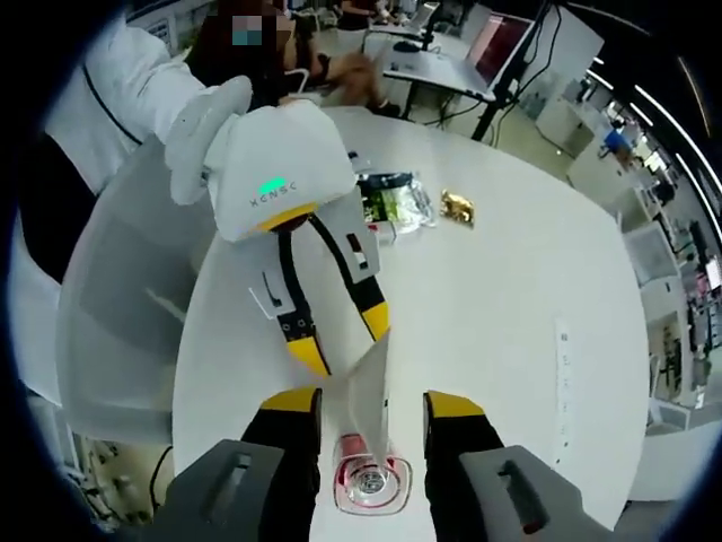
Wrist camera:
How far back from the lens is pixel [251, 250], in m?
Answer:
0.141 m.
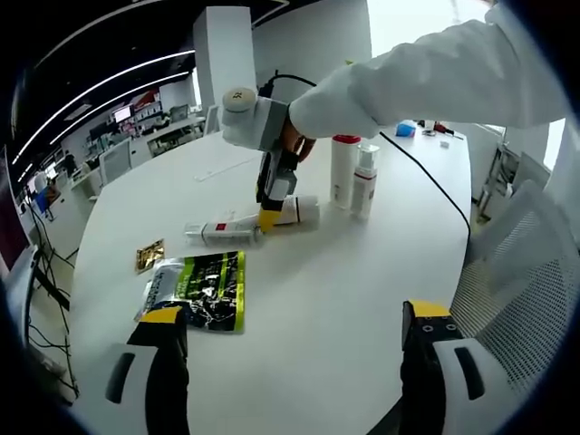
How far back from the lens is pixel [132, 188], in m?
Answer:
0.508 m.
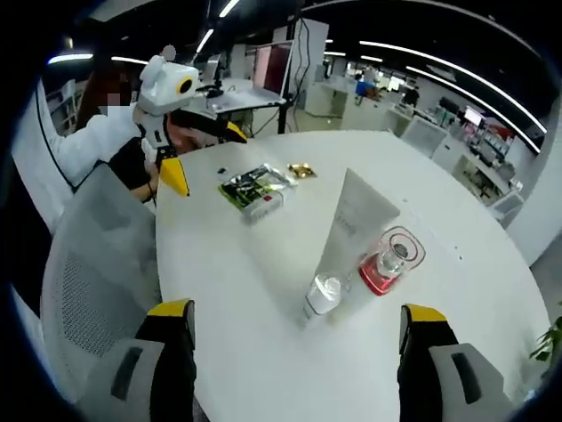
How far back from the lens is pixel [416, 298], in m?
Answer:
0.244 m.
